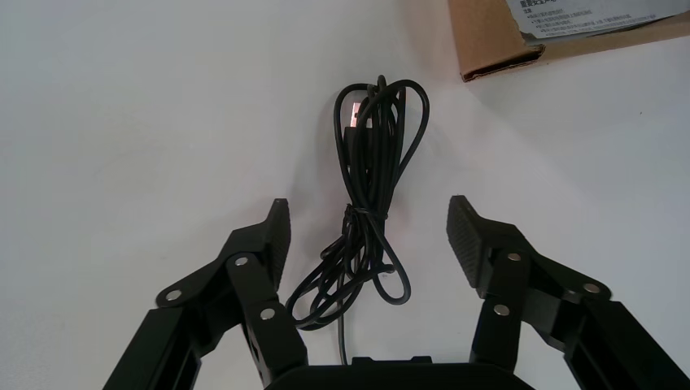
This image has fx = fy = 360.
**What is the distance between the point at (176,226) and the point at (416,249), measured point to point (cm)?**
12.9 centimetres

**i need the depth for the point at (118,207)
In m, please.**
0.162 metres

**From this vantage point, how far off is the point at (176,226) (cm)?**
17.0 centimetres

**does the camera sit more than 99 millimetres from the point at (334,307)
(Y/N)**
Y

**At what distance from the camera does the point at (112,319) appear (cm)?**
16.6 centimetres

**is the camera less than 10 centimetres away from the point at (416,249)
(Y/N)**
N

